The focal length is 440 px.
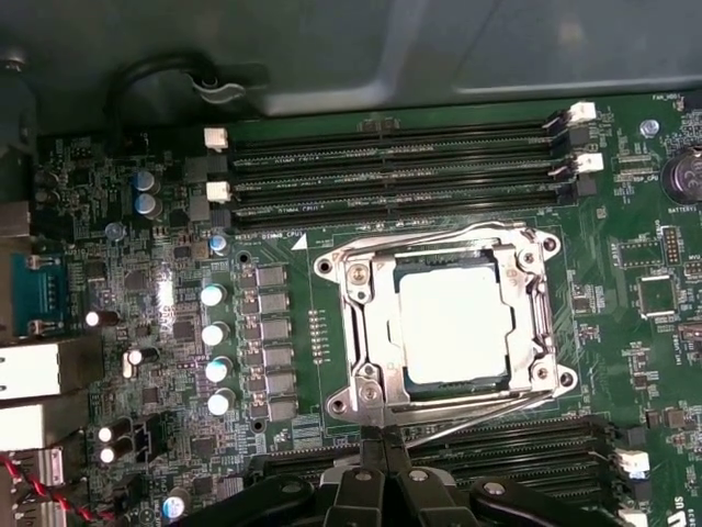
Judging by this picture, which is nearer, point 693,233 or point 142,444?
point 142,444

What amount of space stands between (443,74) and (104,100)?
0.12m

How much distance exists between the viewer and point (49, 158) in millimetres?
173

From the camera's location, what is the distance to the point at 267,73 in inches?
6.12

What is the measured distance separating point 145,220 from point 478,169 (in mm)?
137

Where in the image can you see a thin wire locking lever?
(457, 427)

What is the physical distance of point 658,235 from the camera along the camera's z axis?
0.607ft

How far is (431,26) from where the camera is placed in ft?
0.44

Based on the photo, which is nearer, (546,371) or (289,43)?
(289,43)

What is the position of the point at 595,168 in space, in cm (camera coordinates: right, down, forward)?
(9.4, -3.9, 16.6)

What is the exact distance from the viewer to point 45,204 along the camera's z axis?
0.551 feet

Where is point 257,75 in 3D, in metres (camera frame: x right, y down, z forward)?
(-0.033, -0.070, 0.156)

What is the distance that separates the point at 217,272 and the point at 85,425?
7.6 cm

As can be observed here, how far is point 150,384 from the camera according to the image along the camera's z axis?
0.17 m

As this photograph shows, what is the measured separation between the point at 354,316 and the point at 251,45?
0.10 metres

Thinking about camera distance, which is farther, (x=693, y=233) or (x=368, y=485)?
(x=693, y=233)

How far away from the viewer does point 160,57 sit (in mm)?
135

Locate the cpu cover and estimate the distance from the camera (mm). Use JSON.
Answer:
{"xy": [365, 329], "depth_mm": 170}

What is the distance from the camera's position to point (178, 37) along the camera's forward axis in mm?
129
